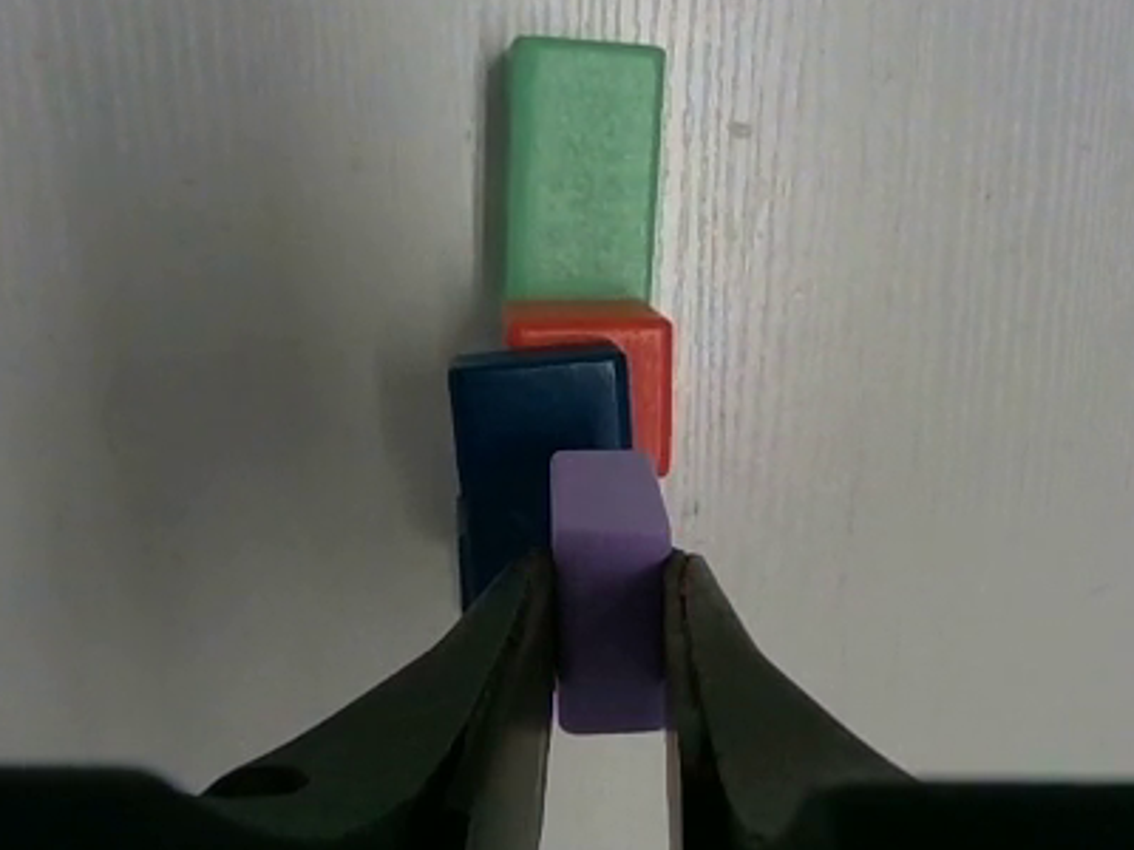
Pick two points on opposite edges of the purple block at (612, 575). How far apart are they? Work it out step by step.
Physical size ≈ 3.9 cm
Edge pixels: (612, 451), (612, 735)
Size in the image = 735 − 451 = 284 px
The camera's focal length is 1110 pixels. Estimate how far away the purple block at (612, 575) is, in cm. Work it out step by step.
Distance from the camera = focal length × physical size ÷ size in the image = 1110 × 3.9 ÷ 284 = 15.2 cm
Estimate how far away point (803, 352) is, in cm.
26.7
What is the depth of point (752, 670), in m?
0.101
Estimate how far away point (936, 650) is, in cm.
29.5
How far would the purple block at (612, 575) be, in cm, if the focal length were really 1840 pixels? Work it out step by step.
Distance from the camera = focal length × physical size ÷ size in the image = 1840 × 3.9 ÷ 284 = 25.3 cm
